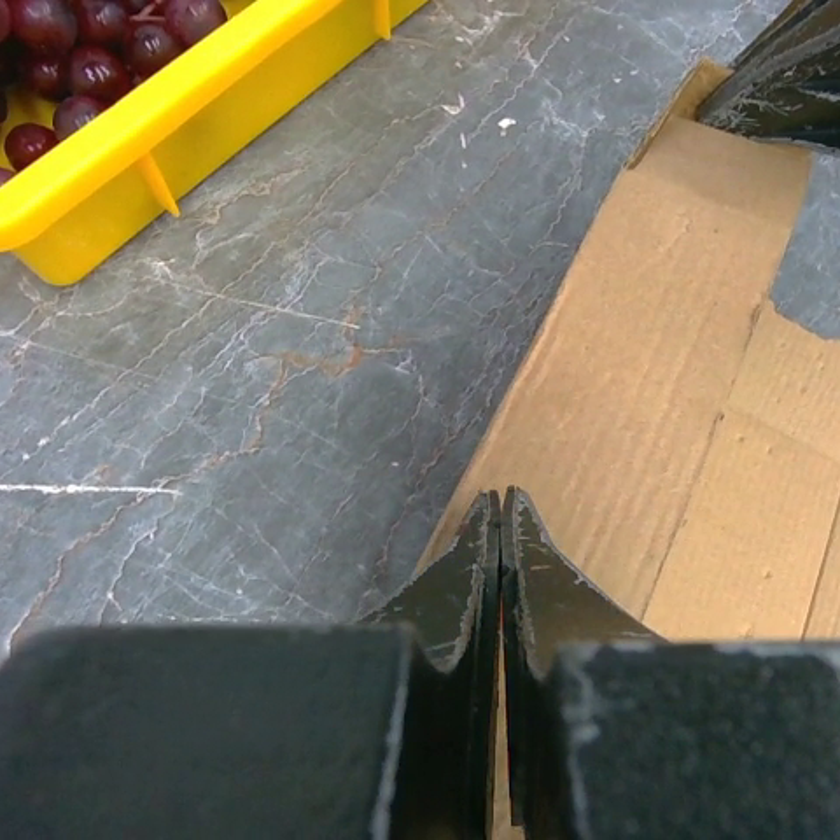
What's the left-right separation from the fingertips to the yellow tray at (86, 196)? (Unit: metres)

left by 0.129

Project the fingertip-to-yellow tray vector onto the approach axis: how long is it? (Unit: metres) Just the number.

0.109

